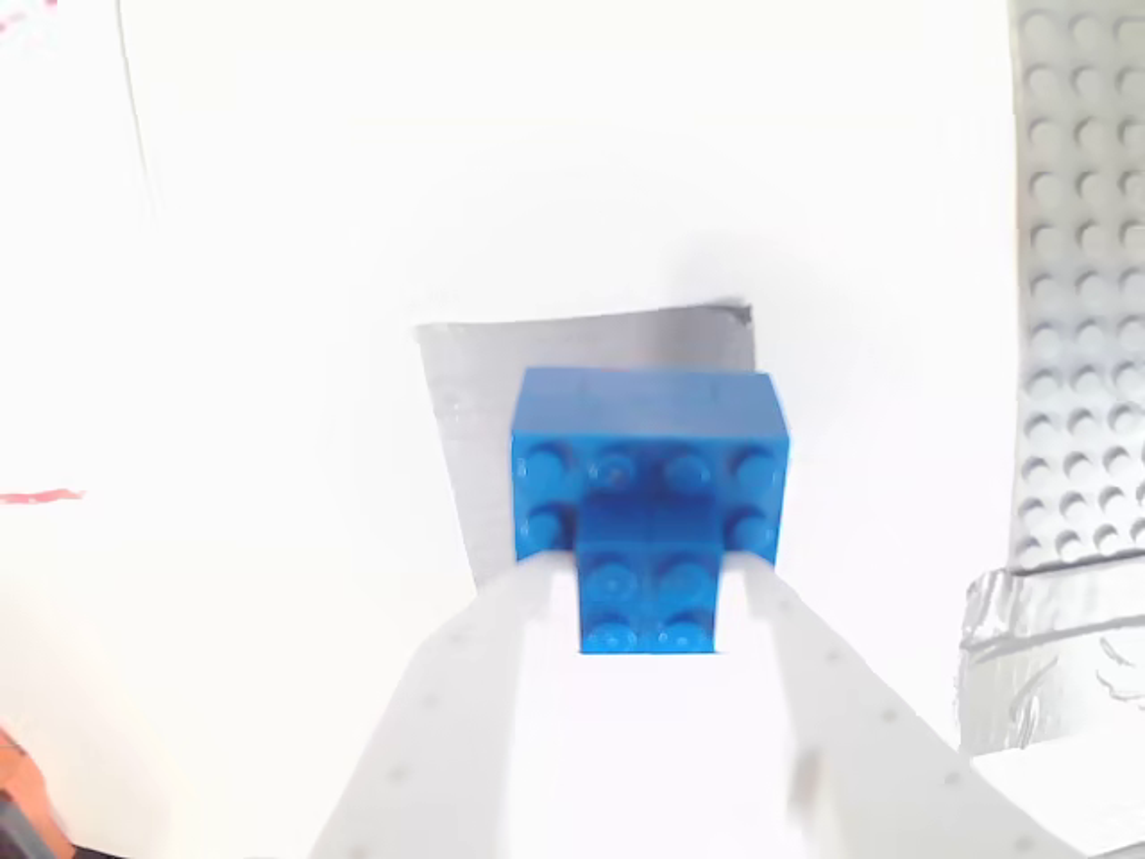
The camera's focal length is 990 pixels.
Question: gripper aperture needed for the blue brick seen at (650, 473), in cm?
Answer: 3.3cm

Question: distance camera the blue brick seen at (650, 473)
(Unit: cm)
Answer: 11.8cm

